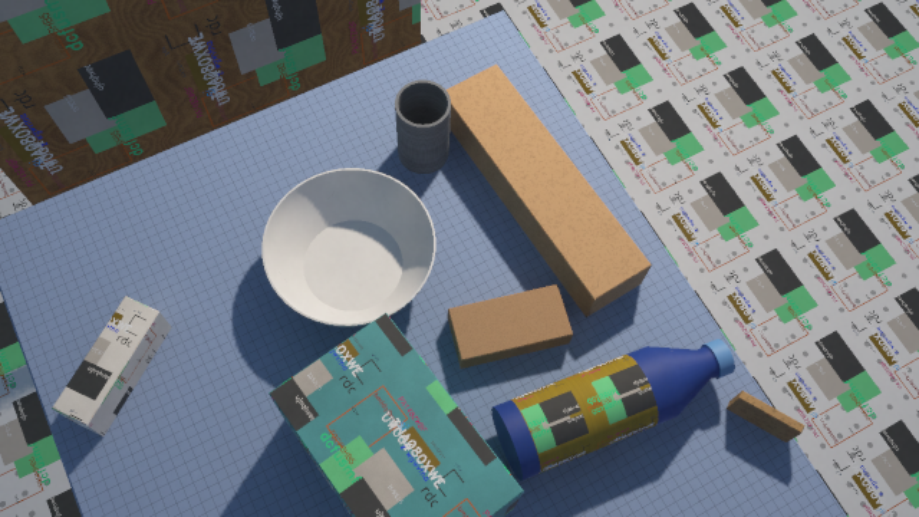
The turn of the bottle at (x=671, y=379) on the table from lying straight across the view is 22°.
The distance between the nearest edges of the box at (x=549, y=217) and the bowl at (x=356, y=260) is 7.5 cm.
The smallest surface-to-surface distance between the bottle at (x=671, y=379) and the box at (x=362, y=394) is 1.3 cm.
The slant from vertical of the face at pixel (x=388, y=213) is 38°.
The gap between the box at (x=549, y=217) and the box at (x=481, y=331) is 1.2 cm.
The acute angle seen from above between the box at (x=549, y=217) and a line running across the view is 58°.
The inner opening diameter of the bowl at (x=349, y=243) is 14.1 cm.
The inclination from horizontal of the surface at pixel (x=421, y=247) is 57°.
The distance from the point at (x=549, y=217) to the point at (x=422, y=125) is 13.3 cm.
